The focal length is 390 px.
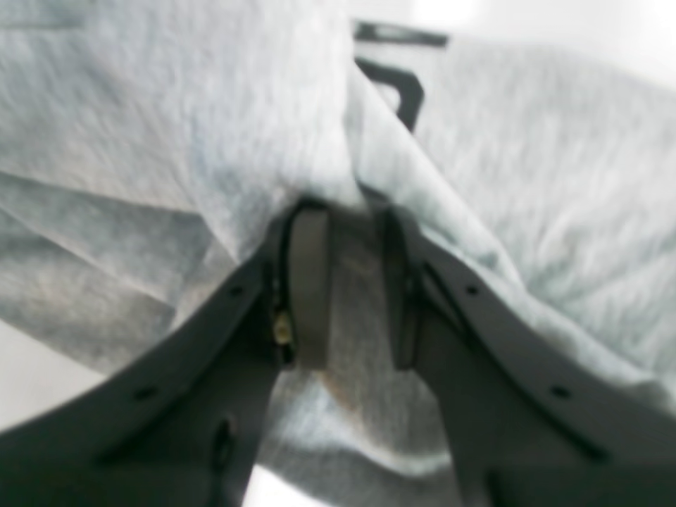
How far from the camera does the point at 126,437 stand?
0.062 metres

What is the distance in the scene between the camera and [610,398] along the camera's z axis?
6.9 centimetres

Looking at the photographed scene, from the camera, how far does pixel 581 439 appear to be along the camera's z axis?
0.061 m

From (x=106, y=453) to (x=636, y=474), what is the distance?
0.076 meters

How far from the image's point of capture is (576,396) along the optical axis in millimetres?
69

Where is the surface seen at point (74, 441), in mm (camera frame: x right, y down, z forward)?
(-41, 29, 62)

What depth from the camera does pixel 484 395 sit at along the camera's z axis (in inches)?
3.31

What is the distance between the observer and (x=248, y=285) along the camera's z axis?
108 millimetres

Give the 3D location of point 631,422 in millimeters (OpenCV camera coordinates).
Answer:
(51, 29, 64)

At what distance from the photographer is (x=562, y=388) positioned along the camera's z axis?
0.234 ft

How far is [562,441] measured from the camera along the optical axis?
2.46 inches

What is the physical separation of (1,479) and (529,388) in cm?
8.3

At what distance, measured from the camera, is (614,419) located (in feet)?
0.212

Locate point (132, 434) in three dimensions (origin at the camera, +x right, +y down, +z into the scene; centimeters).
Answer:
(-3.3, 2.9, 6.3)
